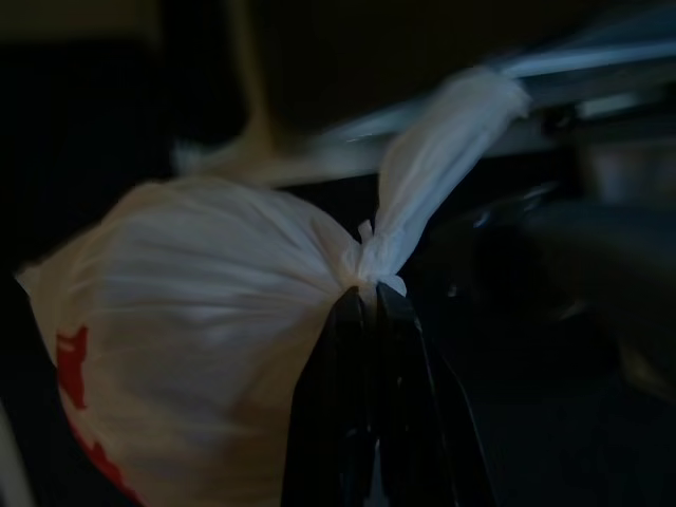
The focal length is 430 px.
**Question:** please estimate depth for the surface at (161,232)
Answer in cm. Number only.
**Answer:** 13.3

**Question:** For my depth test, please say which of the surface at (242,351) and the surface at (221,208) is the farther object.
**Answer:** surface at (221,208)

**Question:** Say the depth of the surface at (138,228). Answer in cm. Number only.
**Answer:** 13.3

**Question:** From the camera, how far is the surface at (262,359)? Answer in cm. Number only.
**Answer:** 11.4

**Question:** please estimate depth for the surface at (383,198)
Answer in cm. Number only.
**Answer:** 12.1

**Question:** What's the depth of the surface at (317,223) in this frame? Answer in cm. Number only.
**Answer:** 13.0

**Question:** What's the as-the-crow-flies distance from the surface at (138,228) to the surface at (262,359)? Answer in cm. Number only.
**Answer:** 5.9

